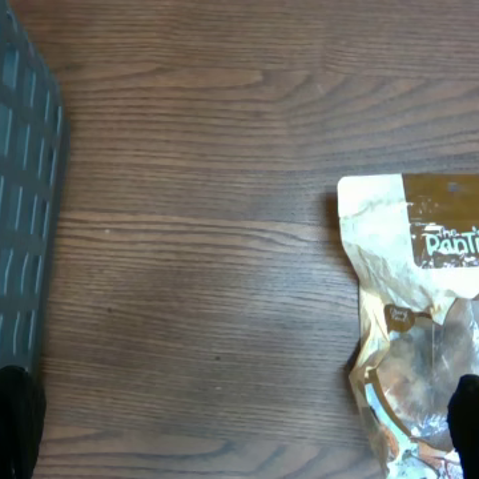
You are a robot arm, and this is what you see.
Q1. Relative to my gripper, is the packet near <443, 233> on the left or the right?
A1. For the packet near <443, 233>, it's right.

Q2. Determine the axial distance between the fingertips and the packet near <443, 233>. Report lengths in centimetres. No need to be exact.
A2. 18 cm ahead.

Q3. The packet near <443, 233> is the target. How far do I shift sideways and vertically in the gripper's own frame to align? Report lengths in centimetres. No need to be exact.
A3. It's 13 cm to the right and 4 cm down in the gripper's frame.

